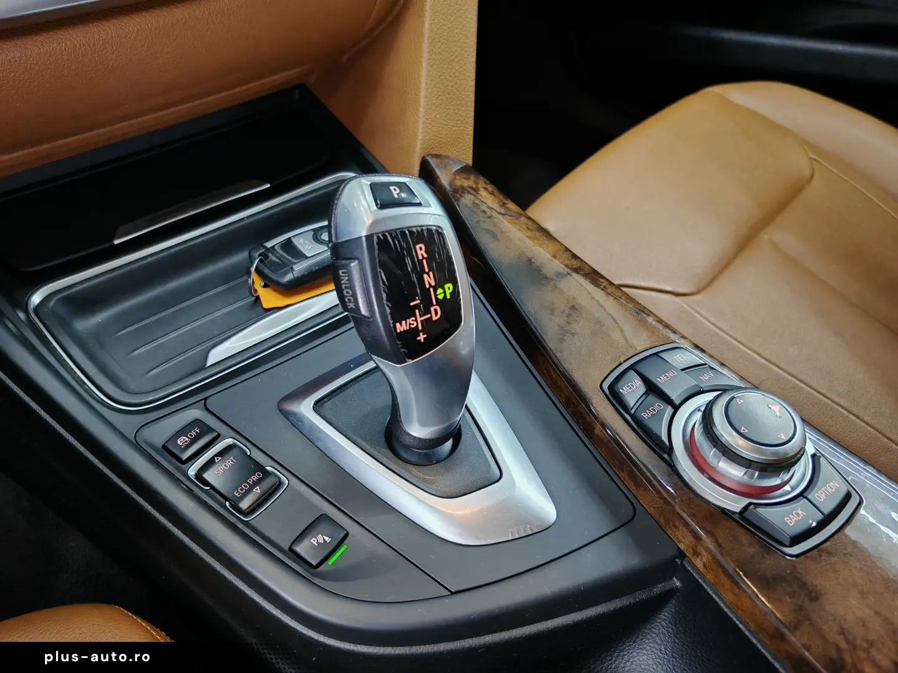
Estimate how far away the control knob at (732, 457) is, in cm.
29.7
